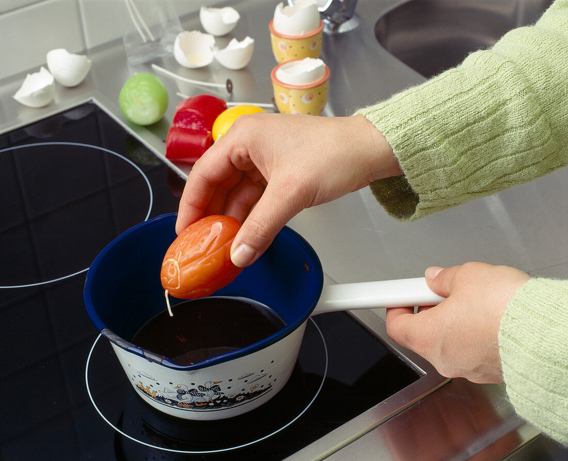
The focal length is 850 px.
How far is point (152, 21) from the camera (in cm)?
91.3
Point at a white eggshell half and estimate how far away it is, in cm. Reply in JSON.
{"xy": [301, 71], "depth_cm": 76.0}
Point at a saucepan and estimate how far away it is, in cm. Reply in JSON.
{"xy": [237, 369], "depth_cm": 53.5}
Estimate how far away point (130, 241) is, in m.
0.602
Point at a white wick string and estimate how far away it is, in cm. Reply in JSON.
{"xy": [193, 81], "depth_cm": 86.7}
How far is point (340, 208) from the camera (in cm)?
72.6
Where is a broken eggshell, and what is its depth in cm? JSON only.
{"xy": [67, 67], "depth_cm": 84.1}
